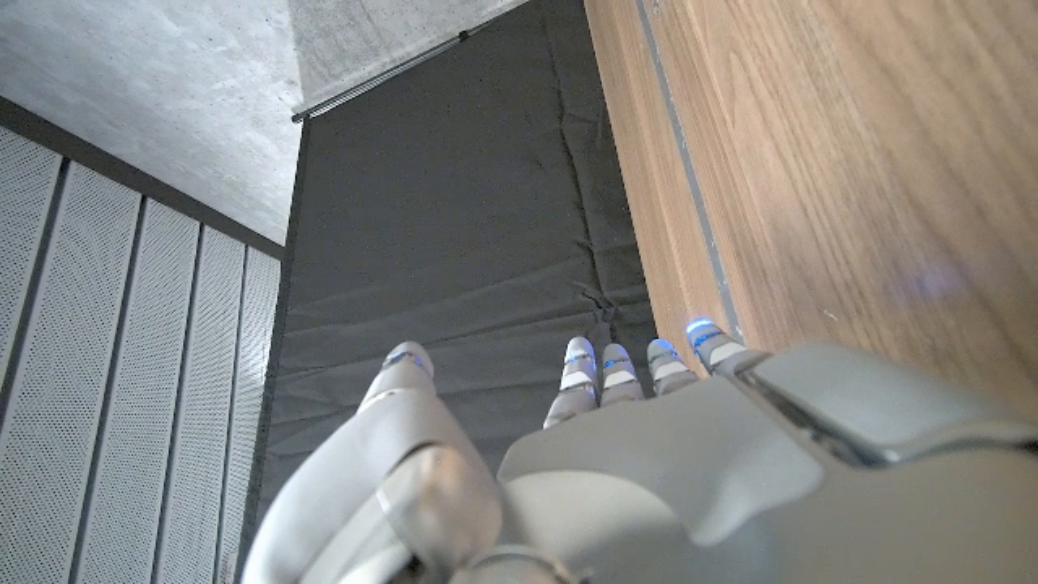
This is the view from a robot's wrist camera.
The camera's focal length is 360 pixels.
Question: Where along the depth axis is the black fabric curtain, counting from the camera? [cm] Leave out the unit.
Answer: 80.4

